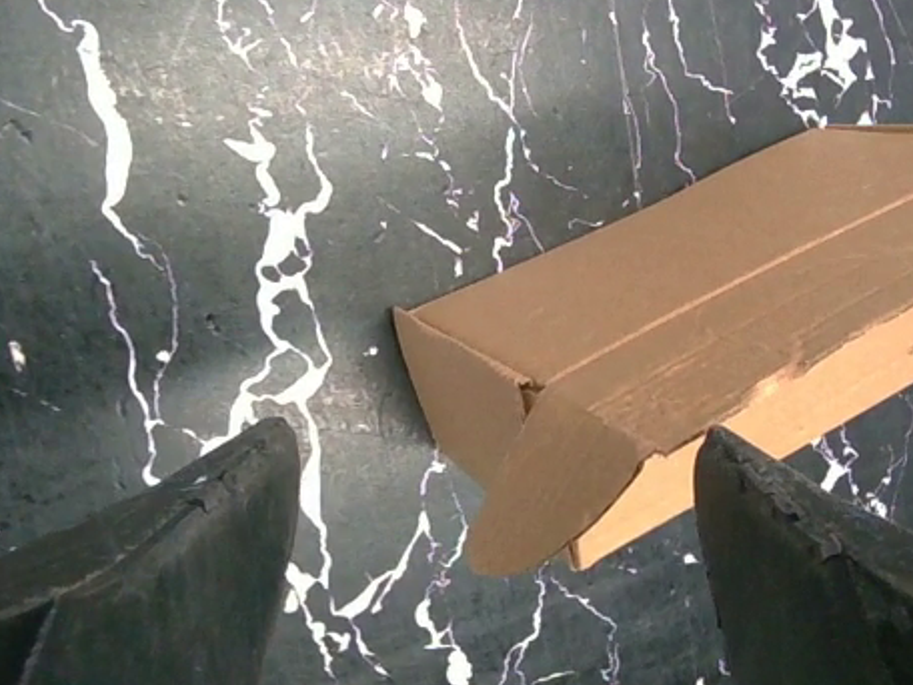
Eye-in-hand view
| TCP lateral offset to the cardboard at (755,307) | right by 6cm |
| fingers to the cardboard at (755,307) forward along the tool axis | 4cm |
